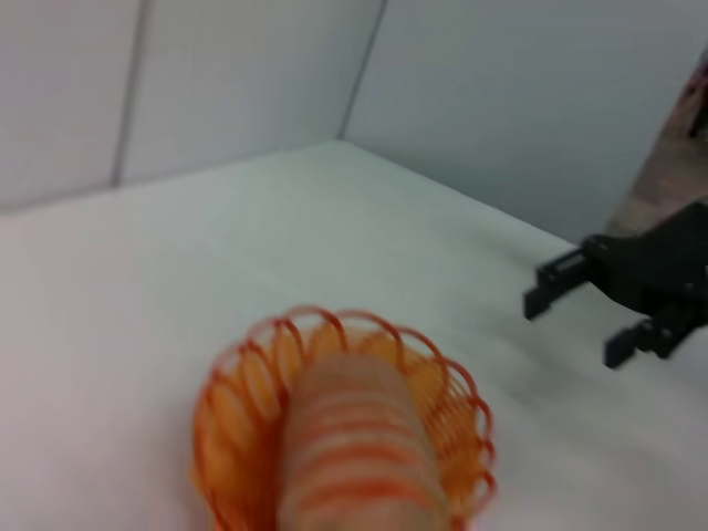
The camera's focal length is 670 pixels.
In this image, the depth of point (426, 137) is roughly 33 inches.
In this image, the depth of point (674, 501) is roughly 16 inches.
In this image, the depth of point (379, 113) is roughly 34 inches.
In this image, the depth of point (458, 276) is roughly 24 inches.
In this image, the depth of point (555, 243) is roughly 30 inches.
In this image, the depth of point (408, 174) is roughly 33 inches.
